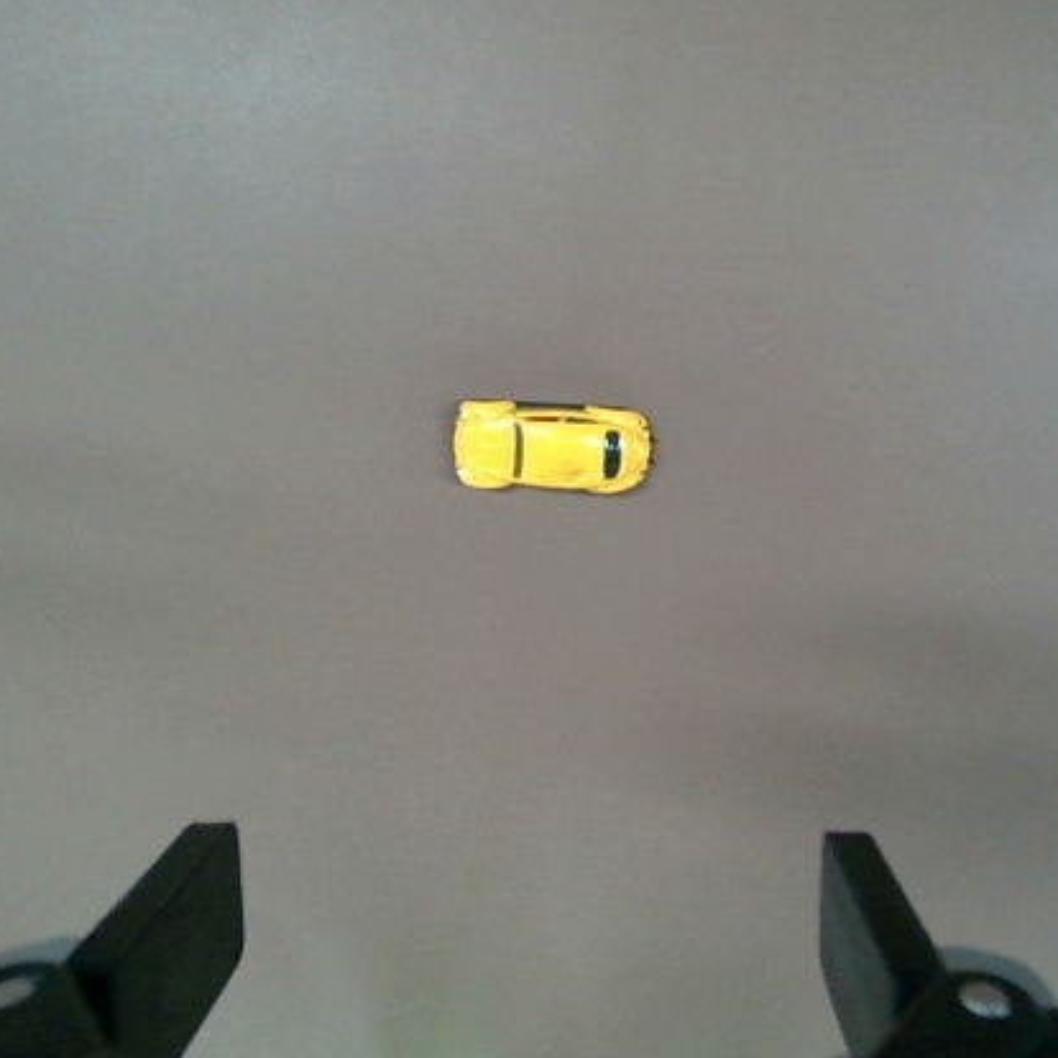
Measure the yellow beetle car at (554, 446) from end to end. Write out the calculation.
True span: about 10.4 cm
Edges: (455, 444), (649, 449)
Span in pixels = sqrt((649 - 455)^2 + (449 - 444)^2) = 194 px
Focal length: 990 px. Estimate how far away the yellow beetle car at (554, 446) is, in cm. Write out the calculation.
Depth = focal length * true span / span in pixels = 990 * 10.4 / 194 = 53.1 cm
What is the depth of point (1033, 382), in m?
0.54
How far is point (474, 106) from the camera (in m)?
0.53
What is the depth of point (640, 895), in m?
0.60
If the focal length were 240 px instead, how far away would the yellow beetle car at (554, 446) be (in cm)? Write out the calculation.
Depth = focal length * true span / span in pixels = 240 * 10.4 / 194 = 12.9 cm
